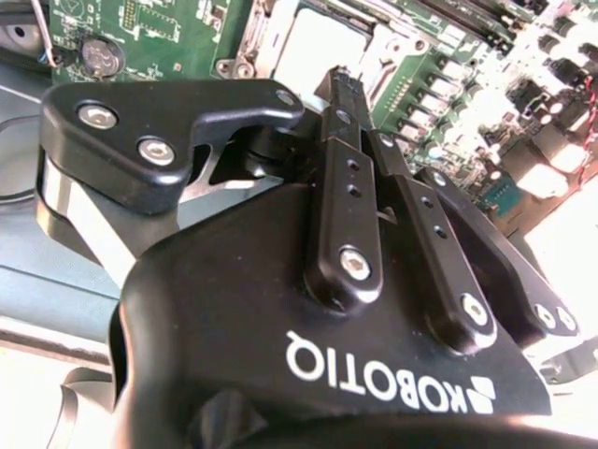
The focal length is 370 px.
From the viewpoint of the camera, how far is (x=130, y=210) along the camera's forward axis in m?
0.071

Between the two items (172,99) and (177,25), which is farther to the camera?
(177,25)

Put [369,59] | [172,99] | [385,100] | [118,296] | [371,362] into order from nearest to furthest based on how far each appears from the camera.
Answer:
1. [371,362]
2. [172,99]
3. [118,296]
4. [369,59]
5. [385,100]

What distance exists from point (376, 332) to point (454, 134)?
0.646 ft

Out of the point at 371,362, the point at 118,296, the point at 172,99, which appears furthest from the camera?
the point at 118,296

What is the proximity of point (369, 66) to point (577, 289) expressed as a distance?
0.162m

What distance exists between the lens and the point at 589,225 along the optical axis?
0.201 m

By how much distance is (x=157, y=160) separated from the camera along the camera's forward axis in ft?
0.228

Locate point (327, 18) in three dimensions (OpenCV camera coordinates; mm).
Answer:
(15, -103, 185)

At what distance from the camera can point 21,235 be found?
0.164 m

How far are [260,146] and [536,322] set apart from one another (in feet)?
0.263

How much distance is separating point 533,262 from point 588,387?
7.7cm

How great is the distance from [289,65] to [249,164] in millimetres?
118

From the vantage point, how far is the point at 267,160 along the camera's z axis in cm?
10.8

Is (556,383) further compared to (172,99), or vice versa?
(556,383)

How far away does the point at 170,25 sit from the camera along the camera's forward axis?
0.200 metres

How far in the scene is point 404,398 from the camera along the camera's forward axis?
0.182 ft

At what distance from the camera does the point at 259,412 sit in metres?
0.046

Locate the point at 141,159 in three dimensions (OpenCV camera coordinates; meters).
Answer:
(-0.029, -0.012, 0.068)

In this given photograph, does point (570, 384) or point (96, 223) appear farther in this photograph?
point (570, 384)

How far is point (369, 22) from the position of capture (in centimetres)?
18.9

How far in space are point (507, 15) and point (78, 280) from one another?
23.8 cm

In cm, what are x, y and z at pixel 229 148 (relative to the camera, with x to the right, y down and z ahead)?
(-2.0, -2.1, 10.6)
